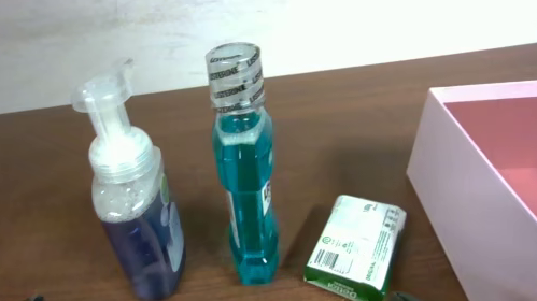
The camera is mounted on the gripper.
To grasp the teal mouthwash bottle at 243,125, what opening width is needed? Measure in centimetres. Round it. 3 centimetres
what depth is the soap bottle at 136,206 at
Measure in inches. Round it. 9 inches
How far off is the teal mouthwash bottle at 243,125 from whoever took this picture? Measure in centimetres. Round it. 20 centimetres
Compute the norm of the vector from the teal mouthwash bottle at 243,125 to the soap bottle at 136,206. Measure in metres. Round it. 0.08 metres
